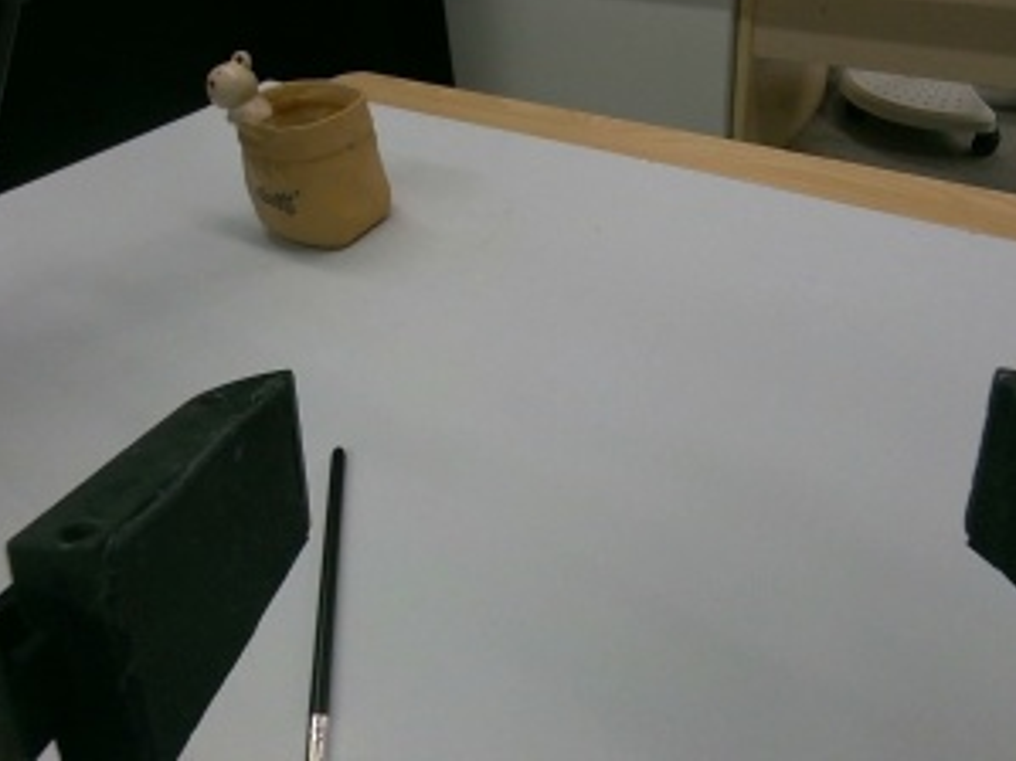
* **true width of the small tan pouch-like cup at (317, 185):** 7.3 cm
